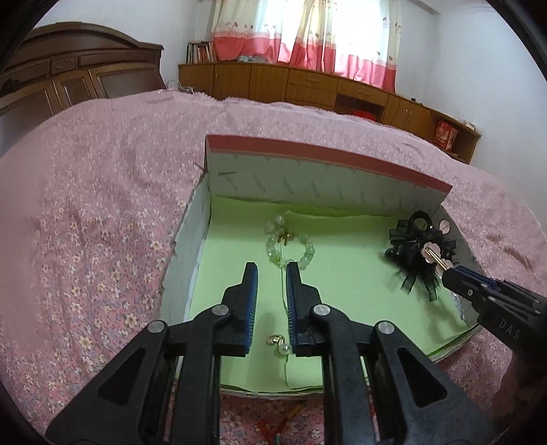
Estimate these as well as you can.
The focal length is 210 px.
What's the 3D distance the spot at pixel (244, 150) to the spot at pixel (401, 128)?
My estimate is 242.5 centimeters.

How far from the camera would you say the spot at pixel (134, 162) is?
I'd say 28.7 centimeters.

Camera-to-spot at pixel (214, 150) range?
Approximately 16.0 centimeters.

i need the depth for the spot at pixel (394, 79)
Roughly 182.1 centimeters.

Which is farther away in this picture, the spot at pixel (244, 150) or the spot at pixel (278, 129)?
That's the spot at pixel (278, 129).

how far apart the spot at pixel (394, 79) and the spot at pixel (134, 162)
roughly 282.7 centimeters

